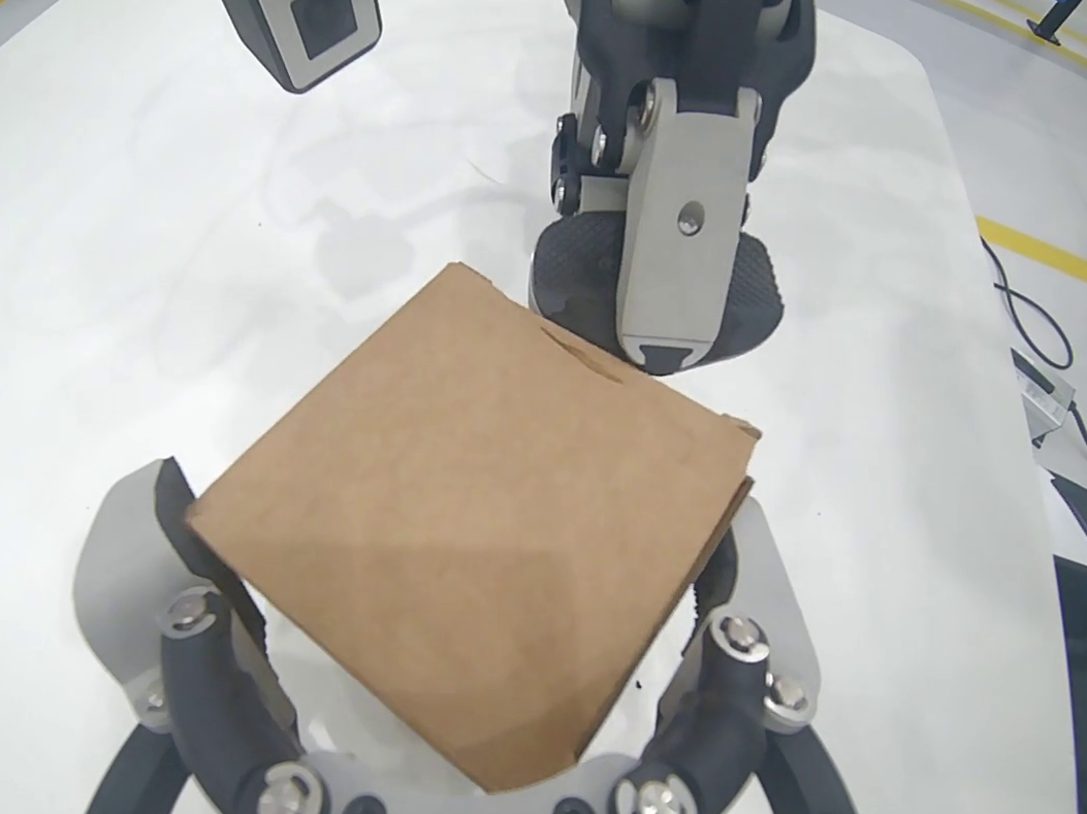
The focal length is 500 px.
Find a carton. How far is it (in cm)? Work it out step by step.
Pixel: (474, 549)
Edges: (340, 363), (650, 638)
Apparent span = √((650 − 340)² + (638 − 363)²) = 414 px
True span ≈ 8.1 cm
Depth = focal length × true span / apparent span = 500 × 8.1 / 414 = 9.8 cm
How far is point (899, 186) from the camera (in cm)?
29.2
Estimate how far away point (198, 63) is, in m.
0.259
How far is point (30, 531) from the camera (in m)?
0.160
